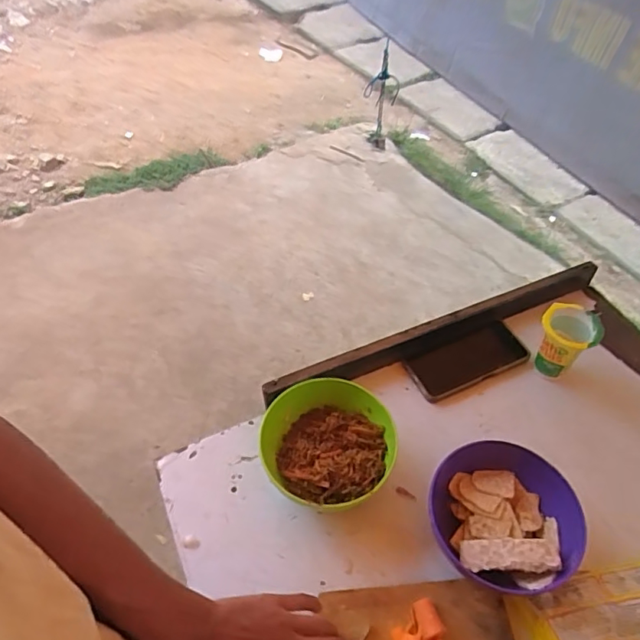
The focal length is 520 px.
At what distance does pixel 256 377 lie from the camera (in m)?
1.651

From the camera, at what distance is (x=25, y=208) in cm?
228.3

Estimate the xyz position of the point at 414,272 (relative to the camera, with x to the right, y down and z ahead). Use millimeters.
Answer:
(368, -183, 2032)

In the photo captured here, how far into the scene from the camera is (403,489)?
2.032 ft

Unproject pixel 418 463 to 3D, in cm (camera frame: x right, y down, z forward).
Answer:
(12.0, 17.5, 63.6)

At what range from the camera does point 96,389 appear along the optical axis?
1.597 metres

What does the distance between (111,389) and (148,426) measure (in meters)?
0.185

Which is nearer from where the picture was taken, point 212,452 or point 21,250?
point 212,452

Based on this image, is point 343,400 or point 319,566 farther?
point 343,400

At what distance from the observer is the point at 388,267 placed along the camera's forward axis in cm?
199.6

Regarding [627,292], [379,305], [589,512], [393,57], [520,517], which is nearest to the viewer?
[520,517]

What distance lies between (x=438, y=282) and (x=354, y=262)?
13.54 inches

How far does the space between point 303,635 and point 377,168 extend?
7.321 feet

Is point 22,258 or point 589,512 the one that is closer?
point 589,512

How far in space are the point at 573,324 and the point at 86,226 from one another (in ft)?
6.343

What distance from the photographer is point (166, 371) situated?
1658mm

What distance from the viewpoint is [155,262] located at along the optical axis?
1.949 m

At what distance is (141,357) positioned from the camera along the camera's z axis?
5.474ft

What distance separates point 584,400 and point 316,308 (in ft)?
3.967

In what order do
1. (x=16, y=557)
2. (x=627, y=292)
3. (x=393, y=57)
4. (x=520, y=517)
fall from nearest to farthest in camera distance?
(x=16, y=557) → (x=520, y=517) → (x=627, y=292) → (x=393, y=57)

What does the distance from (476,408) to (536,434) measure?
8.0cm

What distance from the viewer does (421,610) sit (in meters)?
0.510

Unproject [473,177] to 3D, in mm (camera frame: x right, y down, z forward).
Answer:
(784, -726, 2665)
